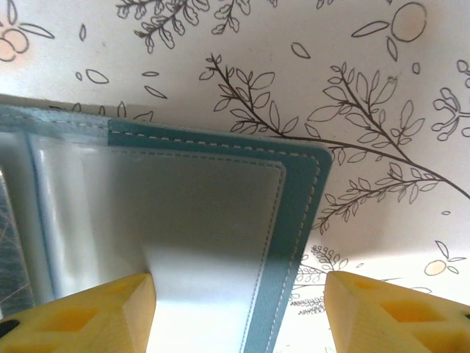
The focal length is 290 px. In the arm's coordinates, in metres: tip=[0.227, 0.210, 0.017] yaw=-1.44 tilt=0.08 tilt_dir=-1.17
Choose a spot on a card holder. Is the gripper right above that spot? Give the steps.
Card holder: at (208, 211)
Going straight down, the gripper lands at: (239, 275)
Error right in the image ≈ -0.010 m
Error up in the image ≈ 0.026 m
Image right, in the arm's axes = (cos(yaw), sin(yaw)) = (cos(-1.44), sin(-1.44)) = (0.130, -0.991)
Image up, in the arm's axes = (-sin(yaw), cos(yaw)) = (0.991, 0.130)
Move = error right × image right + error up × image up = -0.010 × (0.130, -0.991) + 0.026 × (0.991, 0.130) = (0.024, 0.013) m
New position = tip + move = (0.227, 0.210) + (0.024, 0.013) = (0.251, 0.223) m
Distance to move = √(0.024² + 0.013²) = 0.027 m
Lined up (within 0.02 m)? 0.027 ≥ 0.02, so no
